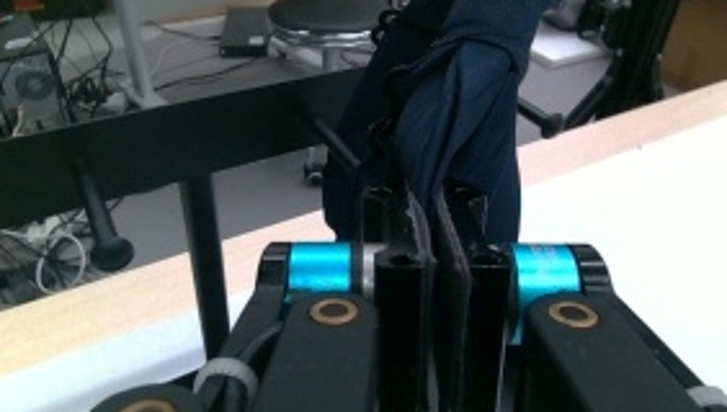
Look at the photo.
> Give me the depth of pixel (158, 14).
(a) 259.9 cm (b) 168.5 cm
b
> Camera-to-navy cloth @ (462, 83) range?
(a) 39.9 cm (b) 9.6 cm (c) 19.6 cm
b
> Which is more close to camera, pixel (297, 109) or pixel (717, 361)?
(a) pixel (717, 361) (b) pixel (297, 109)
b
